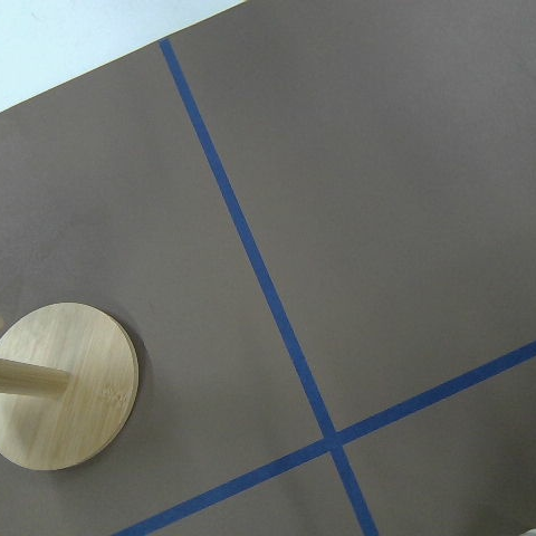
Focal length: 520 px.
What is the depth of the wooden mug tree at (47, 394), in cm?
41.5
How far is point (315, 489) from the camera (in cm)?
37.5
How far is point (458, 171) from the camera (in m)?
0.431
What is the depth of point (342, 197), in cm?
43.6
